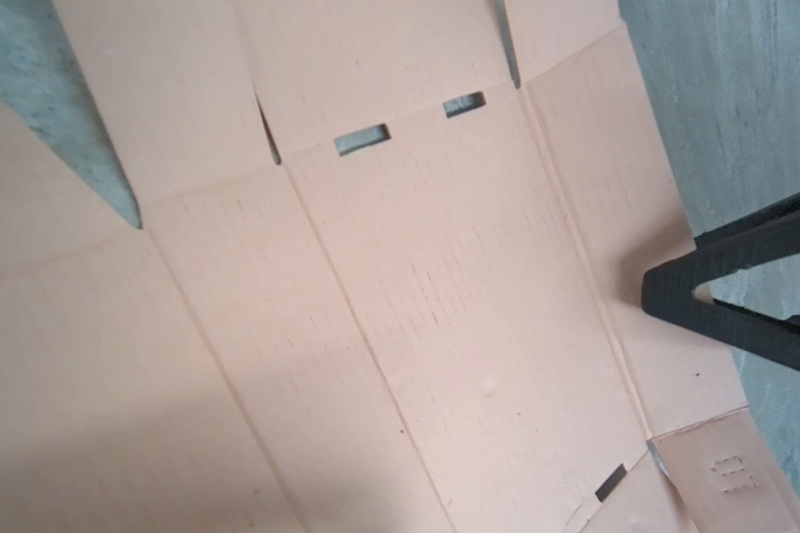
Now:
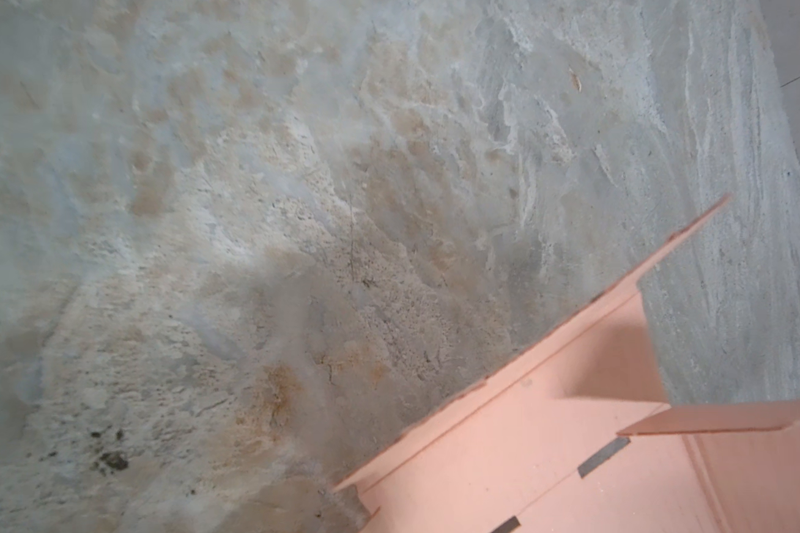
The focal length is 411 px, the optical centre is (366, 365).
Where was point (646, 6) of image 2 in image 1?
out of view
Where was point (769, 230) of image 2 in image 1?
[783, 110]
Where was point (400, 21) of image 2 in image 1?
out of view
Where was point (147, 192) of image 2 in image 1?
out of view
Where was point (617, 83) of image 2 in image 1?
out of view
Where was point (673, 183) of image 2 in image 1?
[692, 25]
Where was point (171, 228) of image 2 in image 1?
out of view
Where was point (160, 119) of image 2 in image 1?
out of view
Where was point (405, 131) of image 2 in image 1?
out of view
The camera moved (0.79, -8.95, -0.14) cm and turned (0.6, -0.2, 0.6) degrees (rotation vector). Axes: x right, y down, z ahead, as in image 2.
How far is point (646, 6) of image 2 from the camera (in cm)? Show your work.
In image 1: out of view, so can't triangulate
Depth by eye ≈ 26.3 cm
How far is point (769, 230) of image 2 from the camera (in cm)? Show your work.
In image 1: (783, 110)
Lens distortion: small, but non-square pixels can throw off triangulation
Depth by eye ≈ 33.4 cm
